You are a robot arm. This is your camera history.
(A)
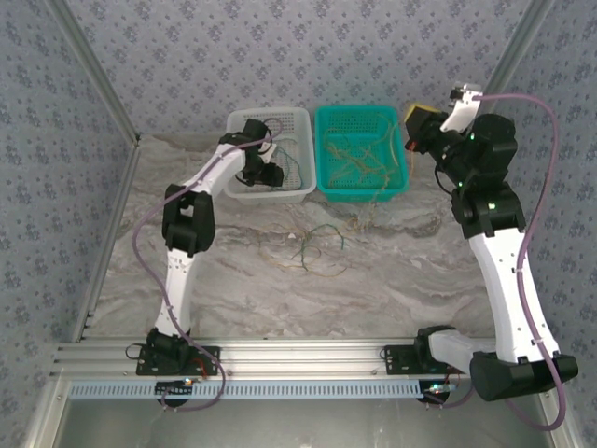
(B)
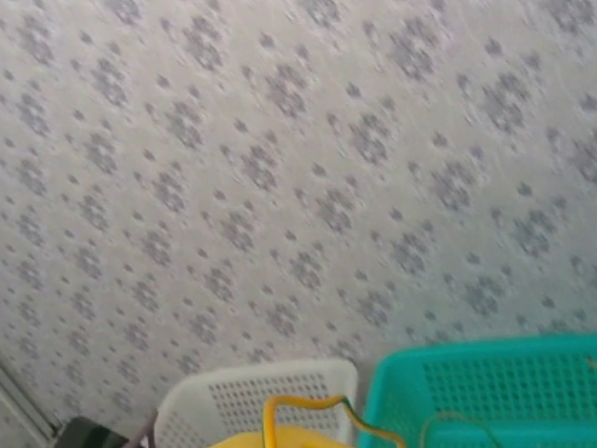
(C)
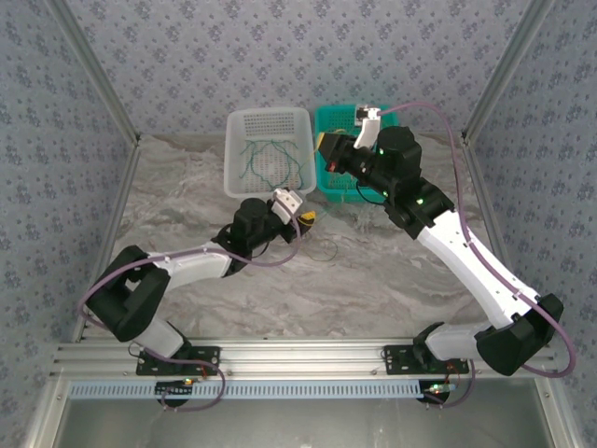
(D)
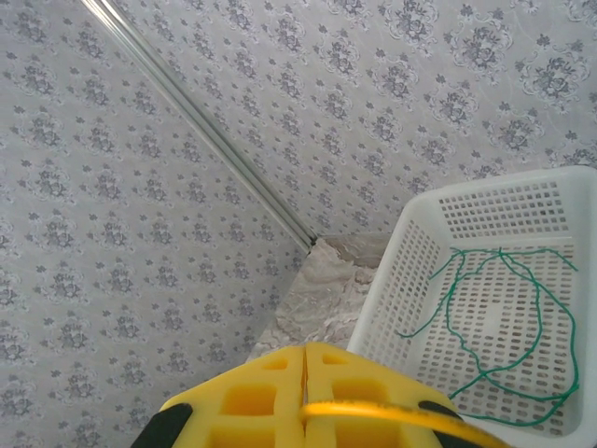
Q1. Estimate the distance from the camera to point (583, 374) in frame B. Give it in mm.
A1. 559 millimetres

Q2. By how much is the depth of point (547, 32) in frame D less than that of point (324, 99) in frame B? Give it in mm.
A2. 128 millimetres

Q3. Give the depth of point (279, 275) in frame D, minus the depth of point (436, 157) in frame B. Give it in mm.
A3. 406 millimetres

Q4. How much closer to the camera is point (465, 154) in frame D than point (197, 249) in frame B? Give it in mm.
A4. 102 millimetres

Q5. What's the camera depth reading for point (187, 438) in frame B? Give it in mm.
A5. 699 millimetres

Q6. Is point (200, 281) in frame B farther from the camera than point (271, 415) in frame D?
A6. yes

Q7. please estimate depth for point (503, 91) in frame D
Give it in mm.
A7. 445 millimetres

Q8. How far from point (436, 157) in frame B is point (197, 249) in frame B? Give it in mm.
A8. 290 millimetres

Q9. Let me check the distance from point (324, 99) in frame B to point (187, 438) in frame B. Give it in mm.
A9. 464 millimetres

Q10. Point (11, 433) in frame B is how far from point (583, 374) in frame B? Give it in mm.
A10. 871 millimetres

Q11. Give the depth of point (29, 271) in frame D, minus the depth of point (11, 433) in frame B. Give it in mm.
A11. -324 millimetres

